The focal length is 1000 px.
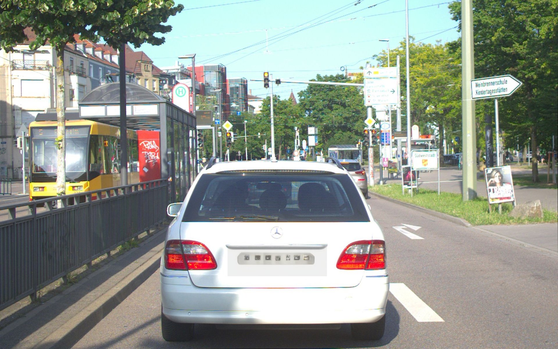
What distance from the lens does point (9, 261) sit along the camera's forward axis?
8.39m

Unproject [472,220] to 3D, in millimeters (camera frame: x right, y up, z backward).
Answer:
(4607, -1166, -23534)

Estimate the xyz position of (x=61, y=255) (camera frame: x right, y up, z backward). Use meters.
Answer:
(-2.25, -0.87, -10.38)

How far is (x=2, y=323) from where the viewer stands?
830cm

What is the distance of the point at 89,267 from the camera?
39.2 feet

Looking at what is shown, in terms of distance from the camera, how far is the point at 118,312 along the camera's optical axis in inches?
385

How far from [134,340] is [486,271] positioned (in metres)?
6.54

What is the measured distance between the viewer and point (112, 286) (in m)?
10.8

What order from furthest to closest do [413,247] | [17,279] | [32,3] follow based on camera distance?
[413,247] > [32,3] > [17,279]

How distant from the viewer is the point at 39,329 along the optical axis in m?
8.09

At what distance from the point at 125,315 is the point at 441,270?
17.5 ft

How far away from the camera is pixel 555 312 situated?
31.7 ft

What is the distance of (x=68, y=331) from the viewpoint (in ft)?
26.1

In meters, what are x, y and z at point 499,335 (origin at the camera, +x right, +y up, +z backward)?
(1.90, -1.40, -8.51)

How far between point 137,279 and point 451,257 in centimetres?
577

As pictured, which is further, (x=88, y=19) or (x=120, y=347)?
(x=88, y=19)

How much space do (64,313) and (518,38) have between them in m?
35.2

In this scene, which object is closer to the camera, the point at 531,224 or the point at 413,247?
the point at 413,247

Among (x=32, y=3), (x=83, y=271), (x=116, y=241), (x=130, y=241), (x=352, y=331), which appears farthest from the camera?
(x=130, y=241)

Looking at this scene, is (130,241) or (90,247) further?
(130,241)

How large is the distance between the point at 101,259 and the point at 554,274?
5864 millimetres

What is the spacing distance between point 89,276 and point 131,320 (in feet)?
7.53

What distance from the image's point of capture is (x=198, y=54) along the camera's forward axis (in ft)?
102
